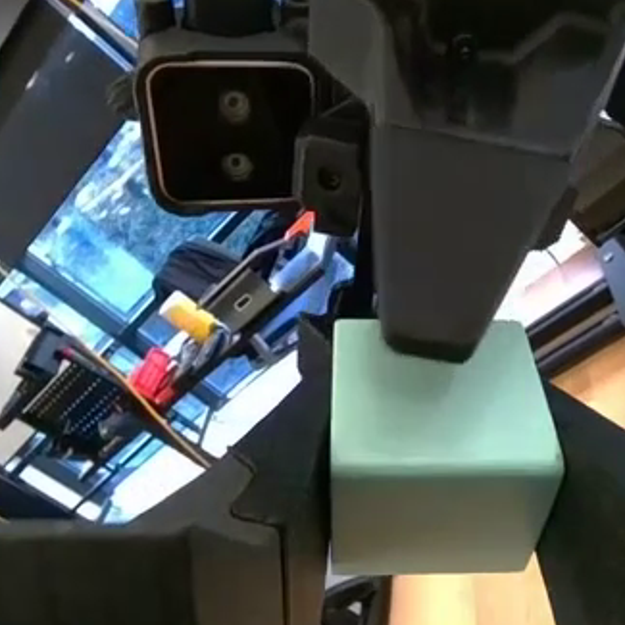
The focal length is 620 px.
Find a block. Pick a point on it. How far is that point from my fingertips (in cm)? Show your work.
Where the fingertips would meet: at (434, 405), depth ≈ 11.0 cm
Block: at (445, 460), depth ≈ 8.2 cm
Ahead = object depth − fingertip depth = 8.2 − 11.0 = -2.8 cm
Right of the fingertips ≈ -0.1 cm
Down from the fingertips ≈ 0.3 cm
Distance = √(ahead² + right² + down²) = √((-2.8)² + (-0.1)² + 0.3²) = 2.8 cm
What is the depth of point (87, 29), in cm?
322.1
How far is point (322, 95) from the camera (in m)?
0.174
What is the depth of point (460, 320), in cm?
9.3
